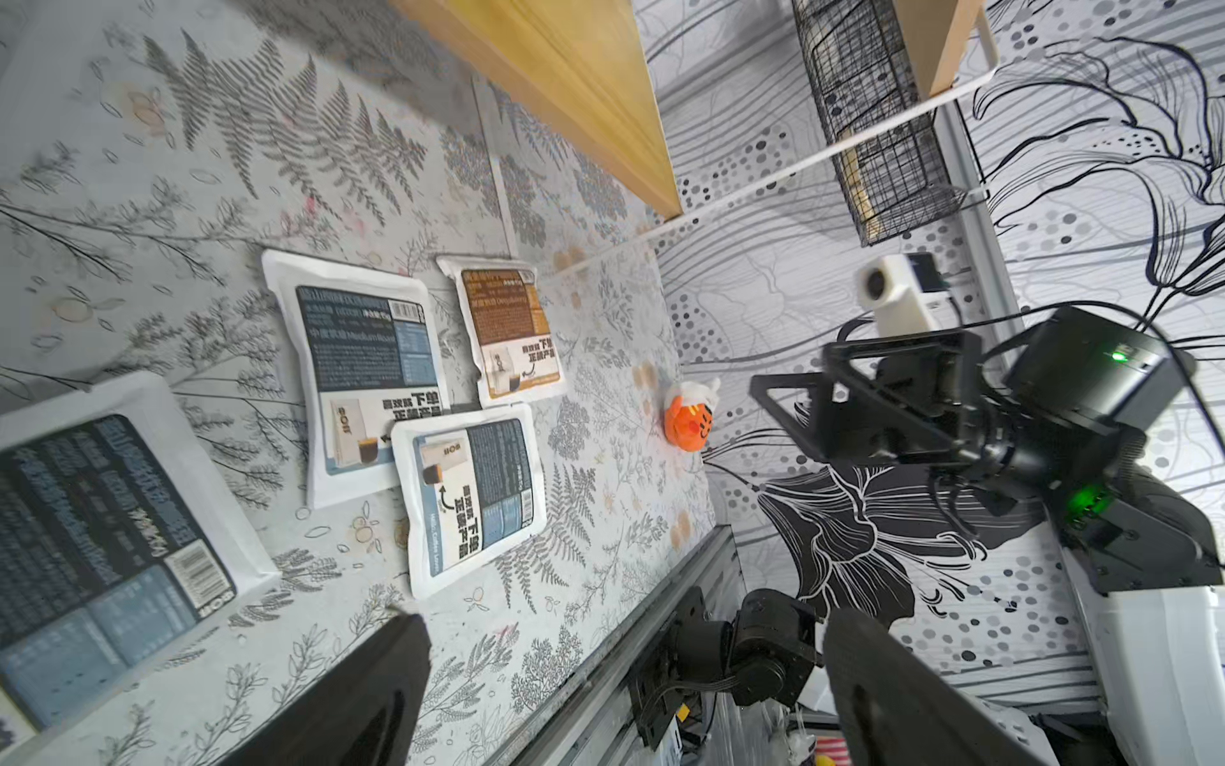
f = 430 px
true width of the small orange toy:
6.6 centimetres.
